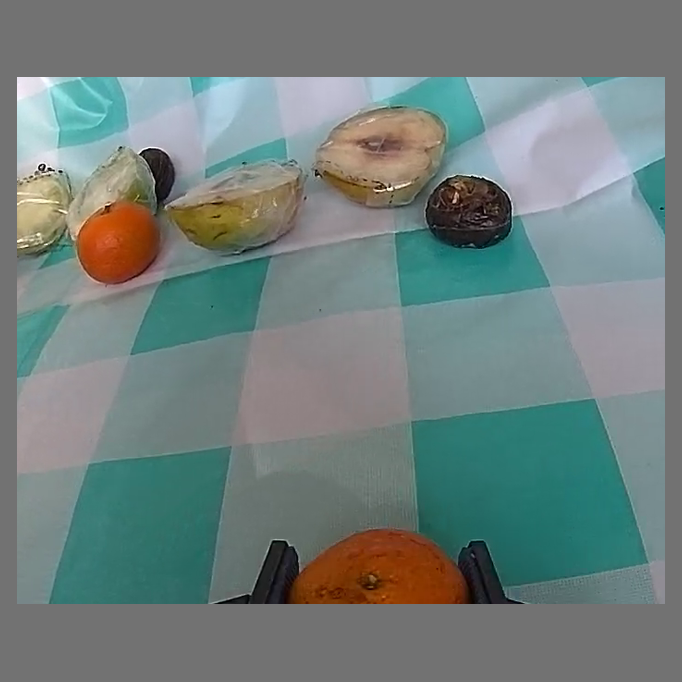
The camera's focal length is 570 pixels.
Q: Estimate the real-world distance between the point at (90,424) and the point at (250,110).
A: Best guess: 0.230 meters.
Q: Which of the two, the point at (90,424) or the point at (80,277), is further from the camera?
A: I'd go with the point at (80,277).
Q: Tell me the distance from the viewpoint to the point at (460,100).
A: Roughly 0.285 meters.
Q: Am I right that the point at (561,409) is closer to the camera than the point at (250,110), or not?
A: yes
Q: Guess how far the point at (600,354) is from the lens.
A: The depth is 0.171 meters.
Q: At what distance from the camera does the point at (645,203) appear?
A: Roughly 0.212 meters.
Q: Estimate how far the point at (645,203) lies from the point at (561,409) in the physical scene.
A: It's about 0.115 meters.
